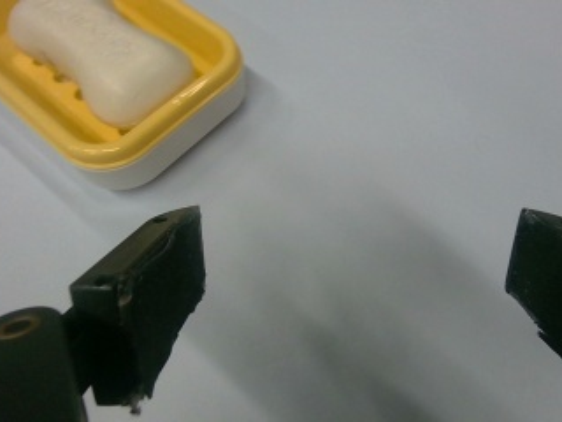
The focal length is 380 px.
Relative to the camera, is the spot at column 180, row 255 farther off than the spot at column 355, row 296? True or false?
False.
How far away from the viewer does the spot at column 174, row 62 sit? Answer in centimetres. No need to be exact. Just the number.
18
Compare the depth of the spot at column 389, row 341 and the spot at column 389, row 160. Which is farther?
spot at column 389, row 160
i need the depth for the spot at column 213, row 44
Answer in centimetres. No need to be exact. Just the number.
19
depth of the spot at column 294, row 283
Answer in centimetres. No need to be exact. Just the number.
17
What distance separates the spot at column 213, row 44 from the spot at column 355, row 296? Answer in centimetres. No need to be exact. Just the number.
14
